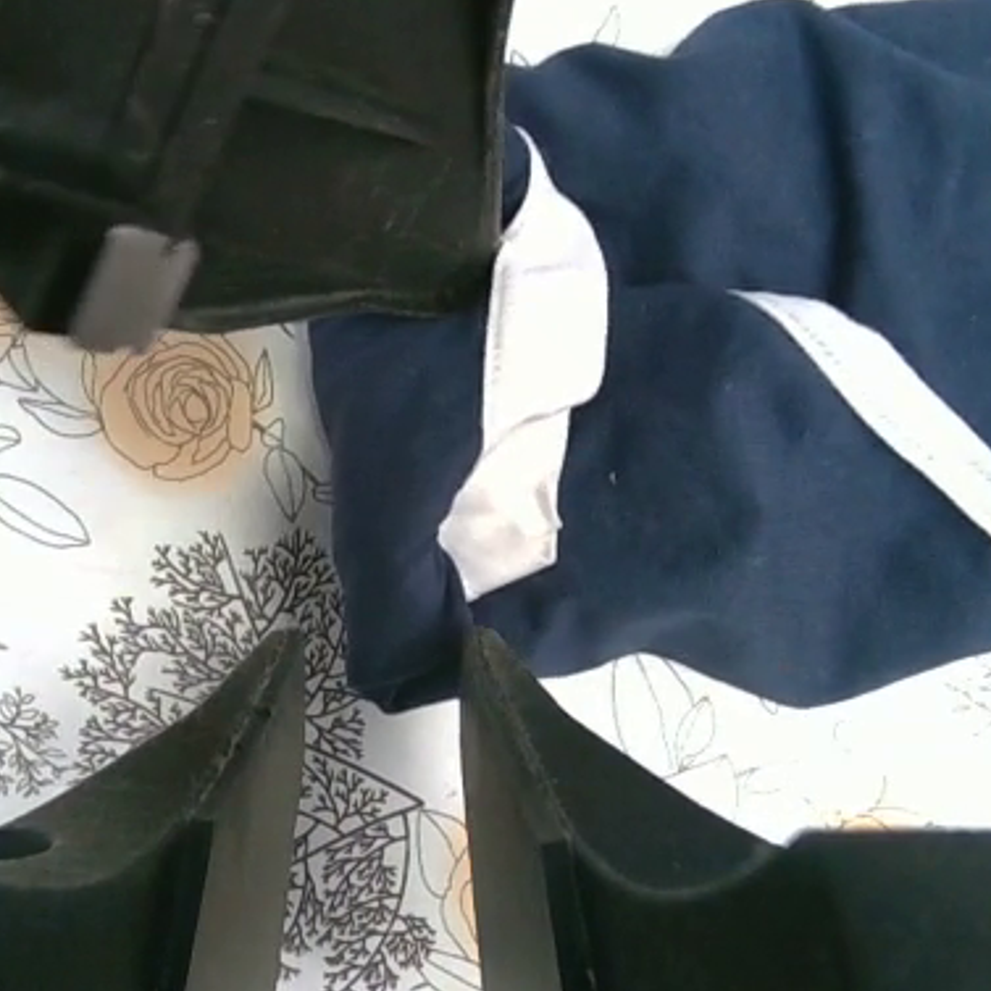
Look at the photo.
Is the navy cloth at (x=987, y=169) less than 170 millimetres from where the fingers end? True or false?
True
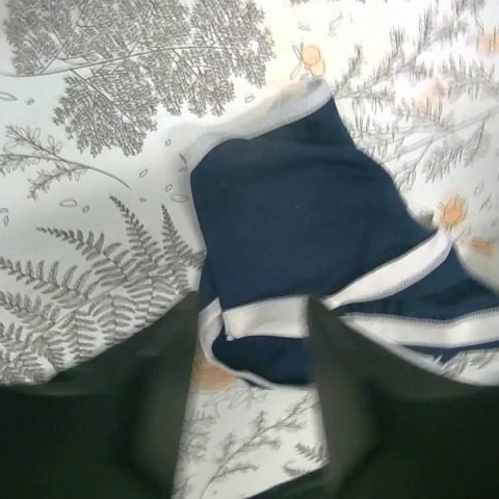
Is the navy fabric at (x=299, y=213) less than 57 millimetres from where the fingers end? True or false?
False
